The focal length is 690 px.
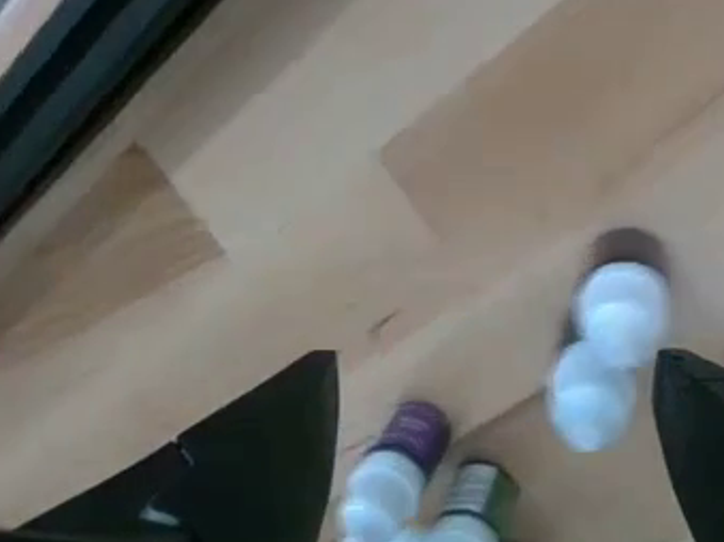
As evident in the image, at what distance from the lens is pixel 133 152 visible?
0.665ft

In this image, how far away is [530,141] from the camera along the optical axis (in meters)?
0.158

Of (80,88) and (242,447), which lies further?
(80,88)

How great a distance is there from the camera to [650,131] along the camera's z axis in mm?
147

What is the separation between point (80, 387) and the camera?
244 millimetres

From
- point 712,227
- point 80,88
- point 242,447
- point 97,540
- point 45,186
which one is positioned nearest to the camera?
point 97,540

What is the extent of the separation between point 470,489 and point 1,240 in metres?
0.166

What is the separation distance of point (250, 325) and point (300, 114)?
6.5 cm

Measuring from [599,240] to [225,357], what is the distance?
11.6 centimetres

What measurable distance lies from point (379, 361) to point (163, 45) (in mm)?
100

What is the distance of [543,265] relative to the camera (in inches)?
6.58

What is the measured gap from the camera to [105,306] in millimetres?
227

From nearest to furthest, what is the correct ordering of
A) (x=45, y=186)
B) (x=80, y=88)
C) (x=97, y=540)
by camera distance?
(x=97, y=540) < (x=80, y=88) < (x=45, y=186)

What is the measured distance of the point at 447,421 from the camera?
7.58 inches

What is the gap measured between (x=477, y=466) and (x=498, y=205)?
7.4cm

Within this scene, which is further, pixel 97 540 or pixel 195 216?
pixel 195 216

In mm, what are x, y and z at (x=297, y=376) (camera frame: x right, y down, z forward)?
(-8, 14, 94)

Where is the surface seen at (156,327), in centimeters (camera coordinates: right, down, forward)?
(-6.2, 1.7, 22.2)

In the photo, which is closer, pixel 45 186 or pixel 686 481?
pixel 686 481

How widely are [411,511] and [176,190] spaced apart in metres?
0.108

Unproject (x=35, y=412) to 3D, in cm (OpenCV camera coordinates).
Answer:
(-11.3, 5.0, 25.7)

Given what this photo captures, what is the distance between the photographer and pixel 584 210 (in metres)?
0.159

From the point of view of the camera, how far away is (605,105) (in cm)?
14.9
